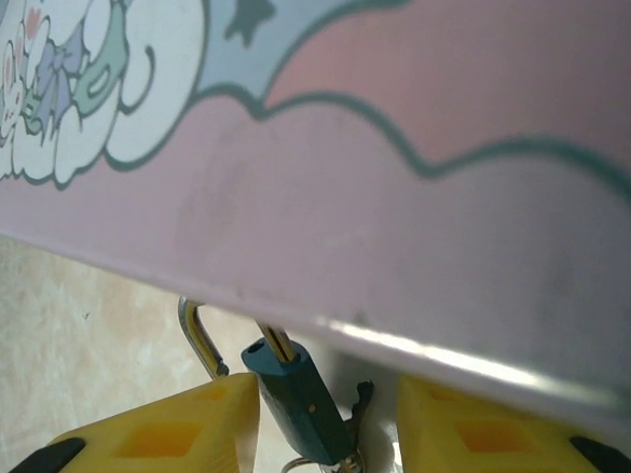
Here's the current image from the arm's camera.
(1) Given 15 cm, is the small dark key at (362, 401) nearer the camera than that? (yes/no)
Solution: yes
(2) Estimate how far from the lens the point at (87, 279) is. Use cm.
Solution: 23.5 cm
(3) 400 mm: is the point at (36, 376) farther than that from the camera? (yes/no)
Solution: no
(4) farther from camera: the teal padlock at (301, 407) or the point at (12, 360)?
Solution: the point at (12, 360)
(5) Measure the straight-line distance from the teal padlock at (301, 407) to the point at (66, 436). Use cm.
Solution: 4.2 cm
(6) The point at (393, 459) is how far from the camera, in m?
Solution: 0.100 m
